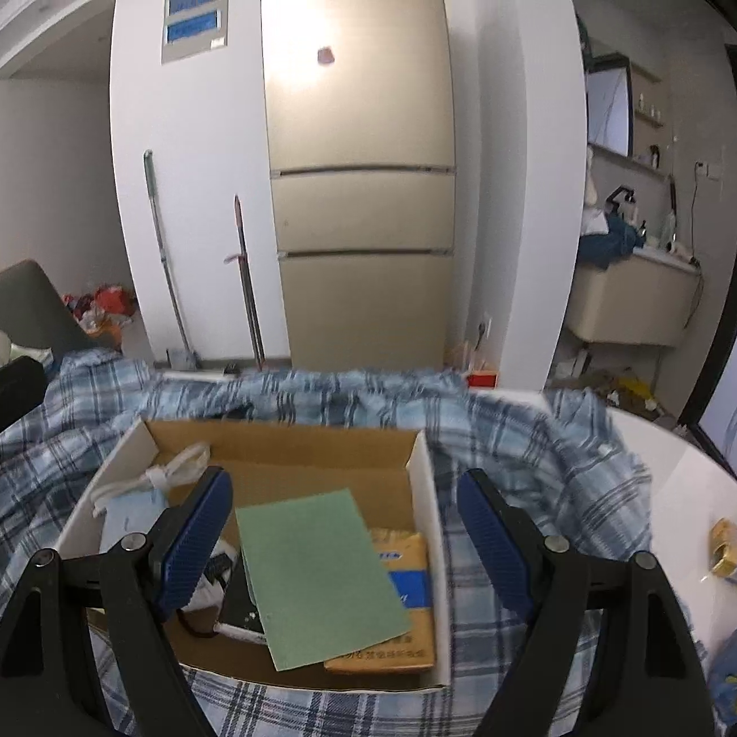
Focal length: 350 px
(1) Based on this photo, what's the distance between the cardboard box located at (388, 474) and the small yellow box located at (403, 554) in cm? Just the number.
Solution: 9.4
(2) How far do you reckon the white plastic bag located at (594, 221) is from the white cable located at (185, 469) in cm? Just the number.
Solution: 135.3
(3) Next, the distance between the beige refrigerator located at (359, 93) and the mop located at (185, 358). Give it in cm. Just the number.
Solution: 153.7
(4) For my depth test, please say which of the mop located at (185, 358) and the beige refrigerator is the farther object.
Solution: mop
